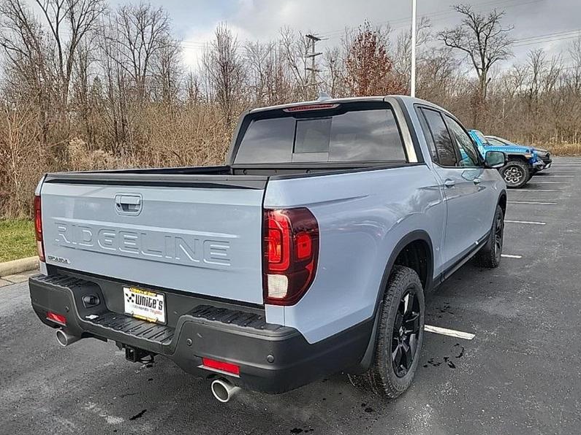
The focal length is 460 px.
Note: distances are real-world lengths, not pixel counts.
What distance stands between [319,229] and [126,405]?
6.05ft

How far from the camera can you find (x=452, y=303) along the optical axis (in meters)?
4.69

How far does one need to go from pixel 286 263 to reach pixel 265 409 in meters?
1.31

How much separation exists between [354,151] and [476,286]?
103 inches

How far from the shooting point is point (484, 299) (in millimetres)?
4797

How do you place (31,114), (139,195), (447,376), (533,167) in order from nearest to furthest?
(139,195) < (447,376) < (31,114) < (533,167)

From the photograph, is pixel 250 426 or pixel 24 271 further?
pixel 24 271

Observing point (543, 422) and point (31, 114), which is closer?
point (543, 422)

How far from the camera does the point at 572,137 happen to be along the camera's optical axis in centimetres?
3967

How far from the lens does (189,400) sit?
9.73 feet

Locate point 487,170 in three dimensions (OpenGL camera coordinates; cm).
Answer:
(226, 54, -525)

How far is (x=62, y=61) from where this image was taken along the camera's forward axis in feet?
63.8

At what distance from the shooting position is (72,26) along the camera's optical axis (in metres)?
28.1

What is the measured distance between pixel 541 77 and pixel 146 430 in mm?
52163

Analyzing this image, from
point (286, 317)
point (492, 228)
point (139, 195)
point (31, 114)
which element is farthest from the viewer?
point (31, 114)

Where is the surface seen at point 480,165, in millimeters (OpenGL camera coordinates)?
(2074, 570, -4993)

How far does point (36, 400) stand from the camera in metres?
3.01

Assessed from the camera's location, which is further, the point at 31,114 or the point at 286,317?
the point at 31,114

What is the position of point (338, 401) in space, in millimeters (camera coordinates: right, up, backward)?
(307, -1188, -2932)

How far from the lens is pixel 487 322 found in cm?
417

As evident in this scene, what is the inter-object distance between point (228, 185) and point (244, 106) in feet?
56.0

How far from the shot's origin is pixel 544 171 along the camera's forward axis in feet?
70.7

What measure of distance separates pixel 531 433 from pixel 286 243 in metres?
1.84
